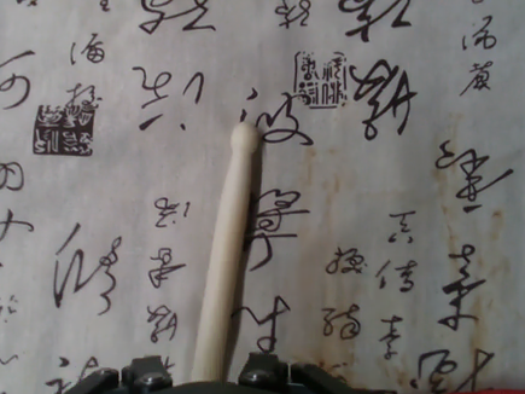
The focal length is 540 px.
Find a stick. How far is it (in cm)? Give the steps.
Location: (227, 242)
Opposite edges: (211, 251), (241, 255)
Apparent size = sqrt((241 - 211)^2 + (255 - 251)^2) = 30 px
Actual size: about 1.6 cm
Distance = focal length * actual size / apparent size = 540 * 1.6 / 30 = 28.8 cm
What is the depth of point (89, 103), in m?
0.294
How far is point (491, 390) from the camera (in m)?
0.272
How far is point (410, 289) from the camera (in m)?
0.283
